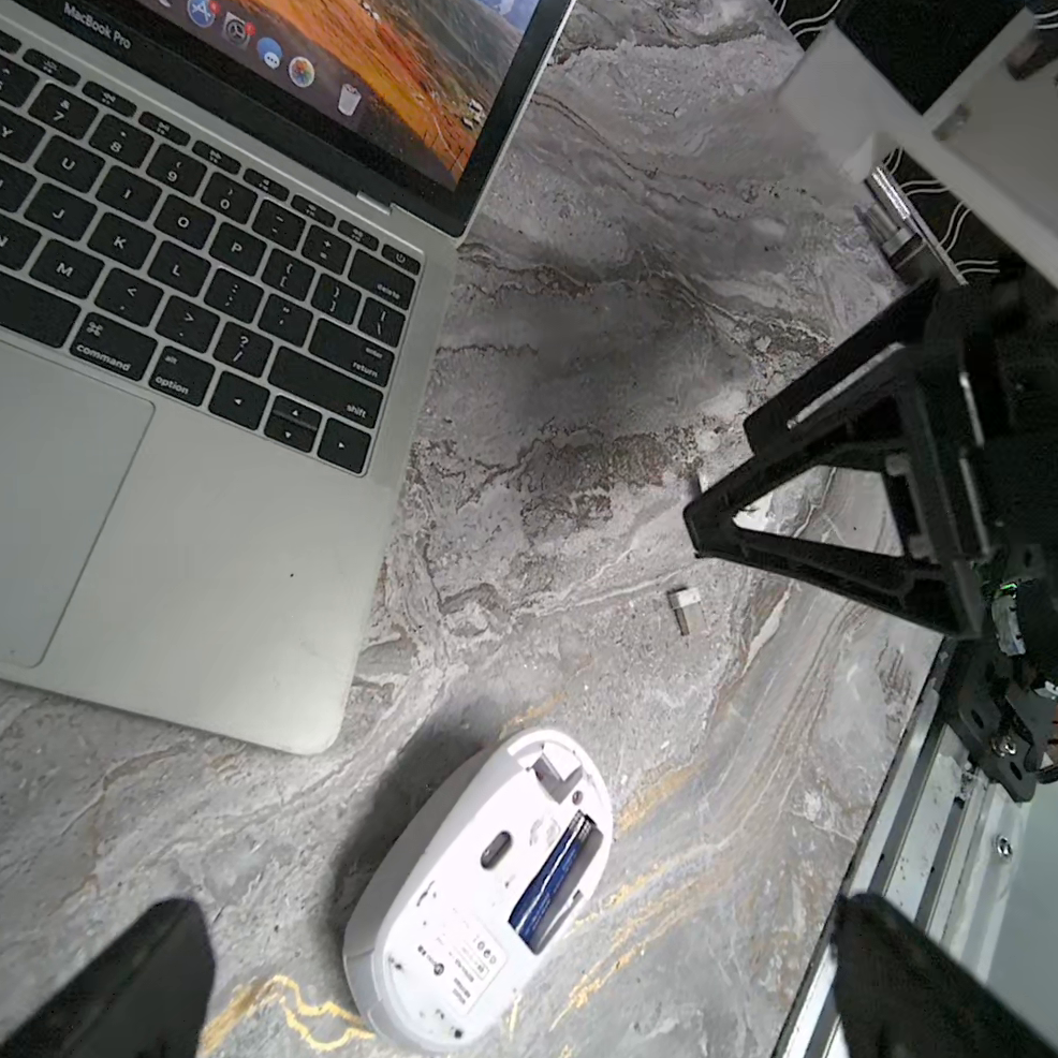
How wide should I open the fingers to get around the white wireless mouse at column 491, row 871 in cm? A rough figure will do. Digits only.
6

